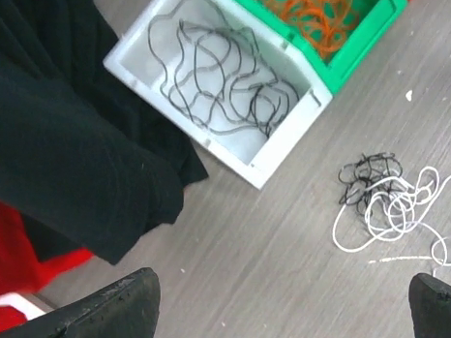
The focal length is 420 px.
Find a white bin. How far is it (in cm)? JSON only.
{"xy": [254, 153], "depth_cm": 45.1}
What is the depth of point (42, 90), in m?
0.19
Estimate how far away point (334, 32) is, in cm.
43.7
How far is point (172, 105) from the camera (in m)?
0.42
